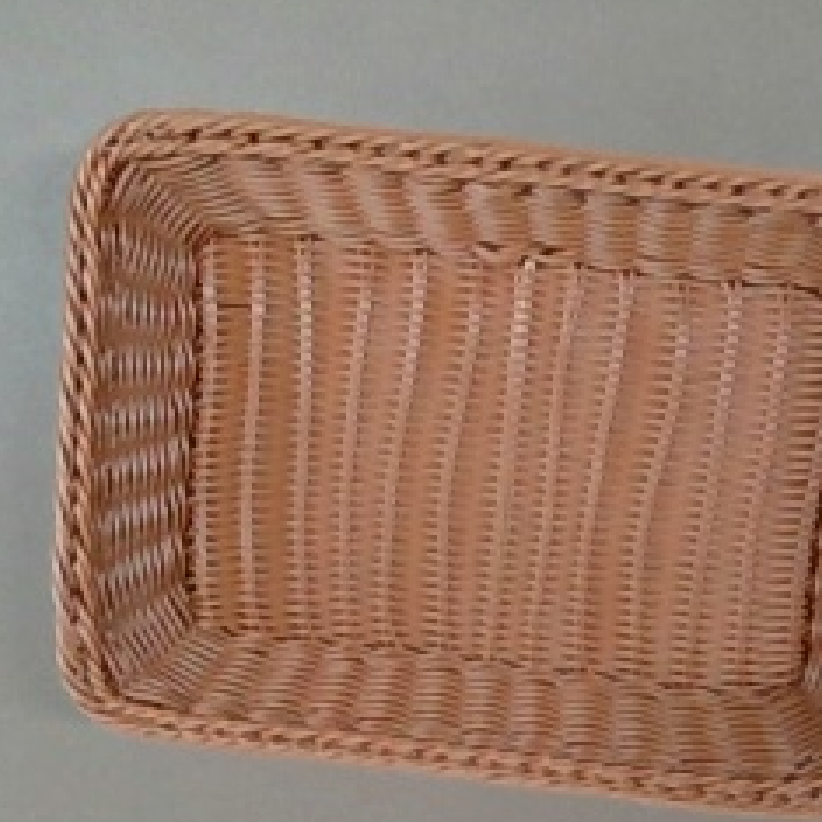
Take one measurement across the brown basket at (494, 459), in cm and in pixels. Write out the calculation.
Physical size ≈ 24.2 cm
Edge pixels: (464, 771), (534, 148)
Apparent size = √((534 − 464)² + (771 − 148)²) = 627 px
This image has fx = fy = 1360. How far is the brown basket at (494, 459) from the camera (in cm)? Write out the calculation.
Distance = focal length × physical size / apparent size = 1360 × 24.2 / 627 = 52.5 cm
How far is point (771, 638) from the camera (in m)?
0.589
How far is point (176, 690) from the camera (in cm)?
56.3
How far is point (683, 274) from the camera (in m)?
0.564
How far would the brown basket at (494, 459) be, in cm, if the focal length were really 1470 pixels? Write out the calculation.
Distance = focal length × physical size / apparent size = 1470 × 24.2 / 627 = 56.7 cm
